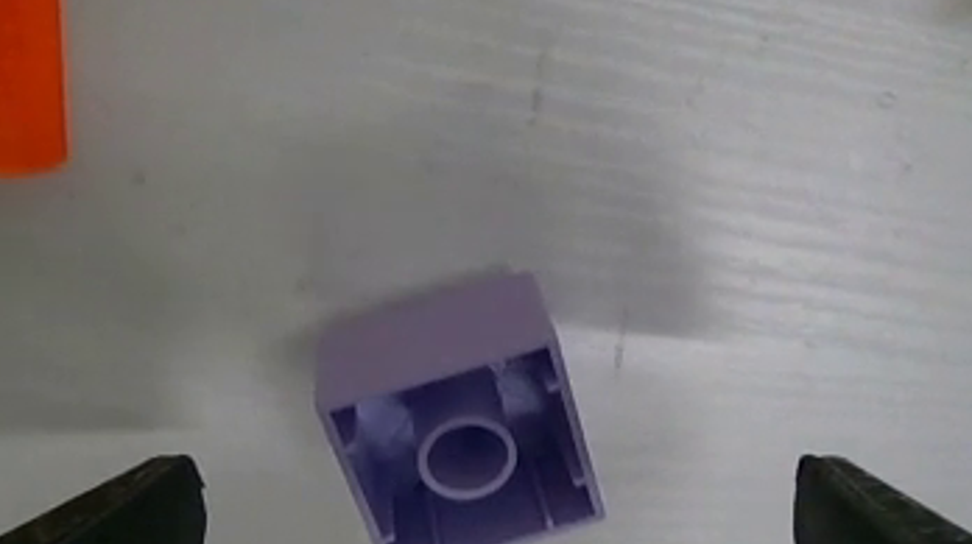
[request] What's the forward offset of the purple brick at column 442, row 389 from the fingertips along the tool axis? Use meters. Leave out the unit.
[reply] 0.007
